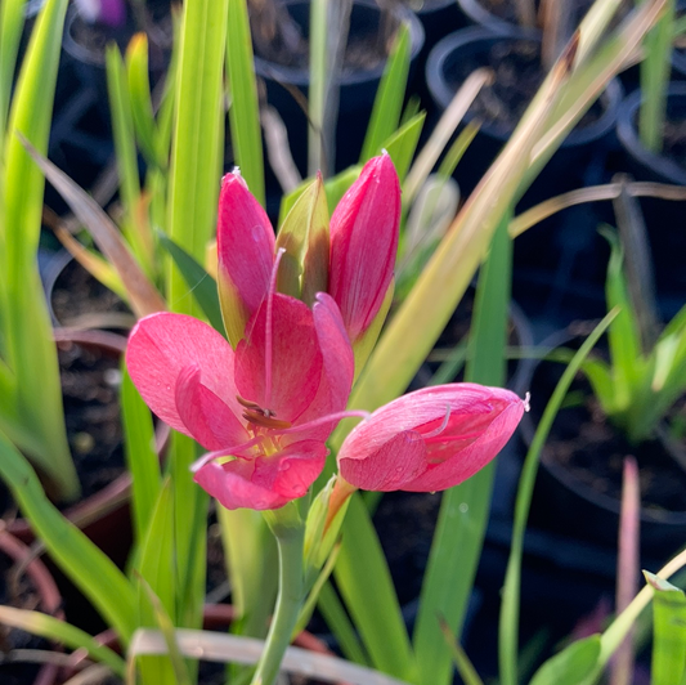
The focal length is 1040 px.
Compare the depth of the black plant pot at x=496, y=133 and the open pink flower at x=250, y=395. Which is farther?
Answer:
the black plant pot
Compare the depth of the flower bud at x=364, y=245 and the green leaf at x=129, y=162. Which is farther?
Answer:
the green leaf
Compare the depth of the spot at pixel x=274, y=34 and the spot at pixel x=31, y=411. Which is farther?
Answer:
the spot at pixel x=274, y=34
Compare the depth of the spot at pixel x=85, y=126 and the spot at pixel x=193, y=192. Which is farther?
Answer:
the spot at pixel x=85, y=126
